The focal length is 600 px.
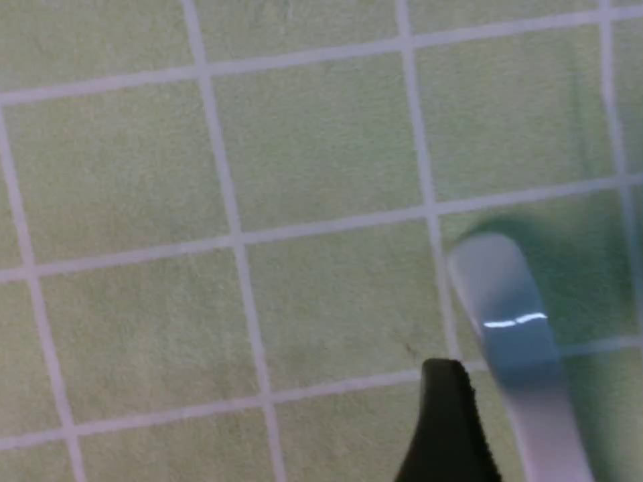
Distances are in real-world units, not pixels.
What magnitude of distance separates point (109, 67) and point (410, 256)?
0.081 meters

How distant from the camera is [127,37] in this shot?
0.138 m

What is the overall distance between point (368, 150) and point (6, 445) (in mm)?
109

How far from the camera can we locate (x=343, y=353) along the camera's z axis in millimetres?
145

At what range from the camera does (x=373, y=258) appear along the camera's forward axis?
14.3 cm

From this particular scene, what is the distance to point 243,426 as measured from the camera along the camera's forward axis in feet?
0.478

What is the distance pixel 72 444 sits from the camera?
0.475ft

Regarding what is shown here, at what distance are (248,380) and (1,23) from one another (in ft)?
0.319

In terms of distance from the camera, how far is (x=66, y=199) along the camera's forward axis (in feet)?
0.460

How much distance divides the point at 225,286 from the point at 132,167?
0.034 meters

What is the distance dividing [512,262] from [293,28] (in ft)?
0.242

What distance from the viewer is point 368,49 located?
140 mm

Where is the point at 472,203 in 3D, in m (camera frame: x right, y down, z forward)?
(0.036, -0.009, 0.143)

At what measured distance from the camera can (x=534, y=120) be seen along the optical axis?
0.465 feet

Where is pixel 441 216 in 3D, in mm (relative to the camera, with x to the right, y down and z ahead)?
(29, -6, 143)

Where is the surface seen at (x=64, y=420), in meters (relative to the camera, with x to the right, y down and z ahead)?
(-0.060, 0.042, 0.144)

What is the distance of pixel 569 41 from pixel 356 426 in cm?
10.5

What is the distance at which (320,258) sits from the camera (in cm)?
14.3
